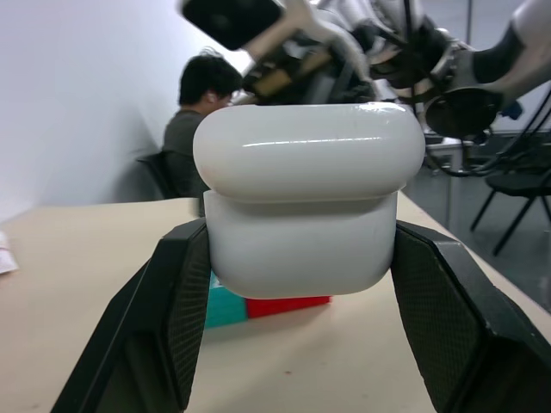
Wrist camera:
> Is the spot at pixel (250, 311) set back farther from the camera than the case at (301, 206)?
yes
> Depth estimate for the spot at pixel (500, 81), please. Answer in a sentence.
The range from the camera to the spot at pixel (500, 81) is 11.9 inches.
> What distance is there between the spot at pixel (217, 148) and the case at (301, 206)? Answer in a sentence.
The spot at pixel (217, 148) and the case at (301, 206) are 1.0 inches apart.
> What's the 3D distance the spot at pixel (500, 81) to the spot at pixel (225, 321)? Answer in a sentence.
The segment joining the spot at pixel (500, 81) and the spot at pixel (225, 321) has a length of 13.0 inches.
> between the spot at pixel (225, 321) and the spot at pixel (217, 148) which is further from camera
Answer in a sentence.
In terms of distance to the camera, between the spot at pixel (225, 321) and the spot at pixel (217, 148) the larger belongs to the spot at pixel (225, 321).
> The spot at pixel (174, 231) is it farther from camera than the spot at pixel (331, 49)?
no
> What depth would a depth sensor at the camera report for the spot at pixel (244, 123)? Answer in a sentence.
Looking through the camera, the spot at pixel (244, 123) is about 3.1 inches away.
